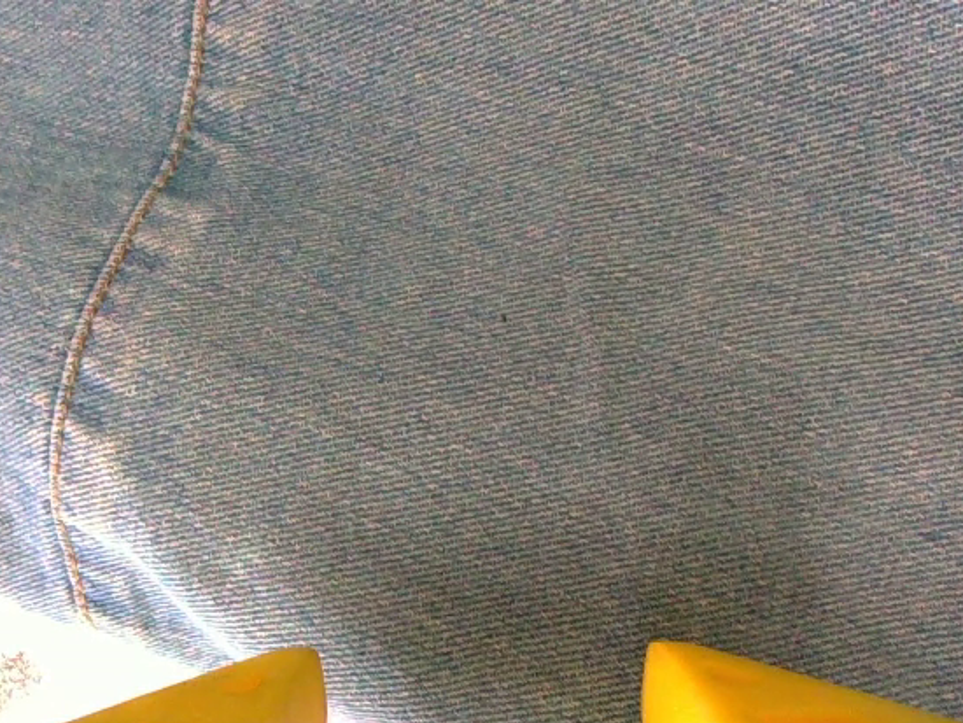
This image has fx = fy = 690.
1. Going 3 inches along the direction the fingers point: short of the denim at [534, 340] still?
nope
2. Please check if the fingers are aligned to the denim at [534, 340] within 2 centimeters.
nope
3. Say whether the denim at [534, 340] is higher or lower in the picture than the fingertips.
higher
